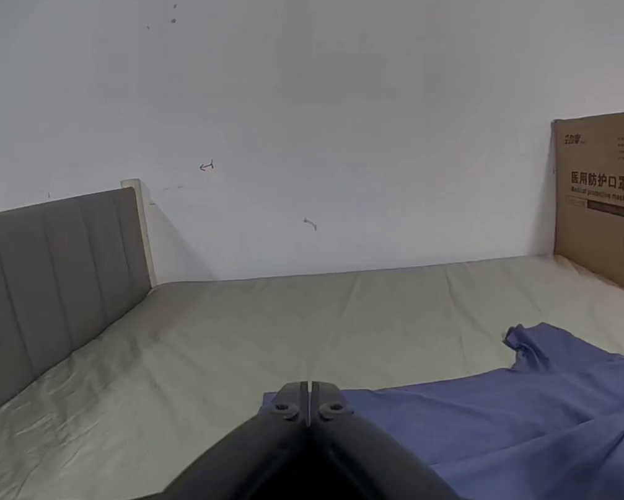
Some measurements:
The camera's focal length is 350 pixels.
<question>The surface at (102, 36) farther than the surface at (477, 329) by?
(A) 482 mm
(B) 319 mm</question>
<answer>(B) 319 mm</answer>
<question>Checking: how far is the surface at (267, 360) from my camera right now?
(A) 658 mm
(B) 339 mm
(C) 2479 mm
(D) 1278 mm</question>
<answer>(A) 658 mm</answer>
<question>How far away does the surface at (424, 132) sit from the point where this was shot?
(A) 516 mm
(B) 1079 mm
(C) 1561 mm
(D) 746 mm</question>
<answer>(B) 1079 mm</answer>
<question>Say which is nearer to the lens: the surface at (355, 188) or the surface at (101, 499).
(A) the surface at (355, 188)
(B) the surface at (101, 499)</question>
<answer>(B) the surface at (101, 499)</answer>
<question>From the camera, how far is the surface at (479, 480)?
(A) 325 mm
(B) 575 mm</question>
<answer>(A) 325 mm</answer>
<question>How far is the surface at (477, 329) away from the surface at (101, 499)?
(A) 727 mm
(B) 1290 mm</question>
<answer>(A) 727 mm</answer>
